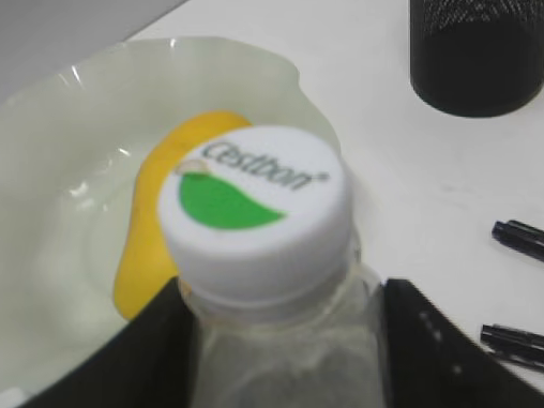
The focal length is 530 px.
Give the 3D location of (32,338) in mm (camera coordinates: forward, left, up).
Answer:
(250, 110, -62)

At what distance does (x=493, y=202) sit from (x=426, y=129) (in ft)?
0.195

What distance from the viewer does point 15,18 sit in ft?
1.182

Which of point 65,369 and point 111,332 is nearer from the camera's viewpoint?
point 65,369

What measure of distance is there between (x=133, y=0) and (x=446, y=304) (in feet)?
1.058

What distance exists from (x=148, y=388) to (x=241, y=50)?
0.798ft

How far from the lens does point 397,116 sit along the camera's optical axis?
311 mm

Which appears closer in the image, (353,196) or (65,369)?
(65,369)

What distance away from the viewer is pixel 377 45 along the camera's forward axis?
0.349 m

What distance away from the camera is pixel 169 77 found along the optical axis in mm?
320

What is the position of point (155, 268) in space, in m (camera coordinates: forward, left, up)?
(0.232, 0.050, -0.028)

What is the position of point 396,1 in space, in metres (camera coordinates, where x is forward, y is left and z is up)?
(0.370, -0.089, 0.145)

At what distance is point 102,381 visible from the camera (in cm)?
7.9

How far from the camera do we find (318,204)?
90 millimetres

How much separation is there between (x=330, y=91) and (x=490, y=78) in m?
0.099

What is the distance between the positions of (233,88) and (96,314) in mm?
143

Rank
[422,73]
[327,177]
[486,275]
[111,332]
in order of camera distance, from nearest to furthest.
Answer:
[327,177], [486,275], [111,332], [422,73]

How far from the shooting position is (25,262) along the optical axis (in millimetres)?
290

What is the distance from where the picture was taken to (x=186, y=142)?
25.8 cm

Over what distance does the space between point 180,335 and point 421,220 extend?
0.193 m

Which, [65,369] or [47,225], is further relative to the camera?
[47,225]

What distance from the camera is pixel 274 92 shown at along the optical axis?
283 millimetres

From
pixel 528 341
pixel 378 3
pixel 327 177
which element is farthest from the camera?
pixel 378 3
